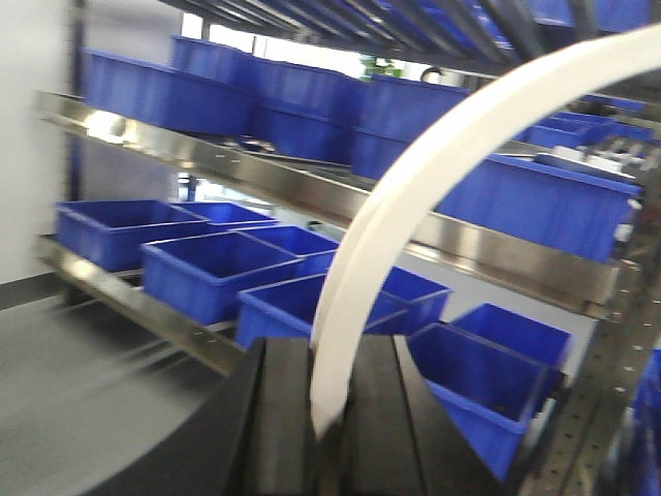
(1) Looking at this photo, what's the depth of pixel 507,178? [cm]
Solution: About 103.7cm.
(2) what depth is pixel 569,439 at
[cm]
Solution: About 107.4cm.
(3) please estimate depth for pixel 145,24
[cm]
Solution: About 203.6cm.
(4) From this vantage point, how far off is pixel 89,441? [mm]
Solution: About 1594mm.
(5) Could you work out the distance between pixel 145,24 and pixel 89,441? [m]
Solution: About 1.516m.
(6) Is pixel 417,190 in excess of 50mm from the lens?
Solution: Yes.
